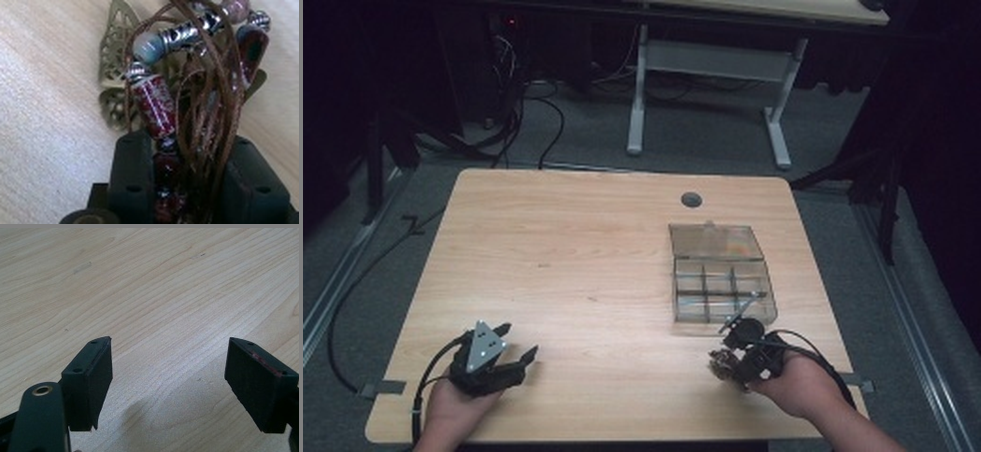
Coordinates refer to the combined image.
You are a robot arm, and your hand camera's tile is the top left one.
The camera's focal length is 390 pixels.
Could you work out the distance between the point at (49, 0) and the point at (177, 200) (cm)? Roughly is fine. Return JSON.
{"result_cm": 7}

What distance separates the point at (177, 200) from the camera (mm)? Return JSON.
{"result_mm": 90}

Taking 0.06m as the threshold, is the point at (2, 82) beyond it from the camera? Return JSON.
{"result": true}

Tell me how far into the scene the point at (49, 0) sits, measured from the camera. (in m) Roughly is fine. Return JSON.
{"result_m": 0.12}

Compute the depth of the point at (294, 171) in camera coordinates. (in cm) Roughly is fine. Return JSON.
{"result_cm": 12}

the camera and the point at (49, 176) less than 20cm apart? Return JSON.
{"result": true}

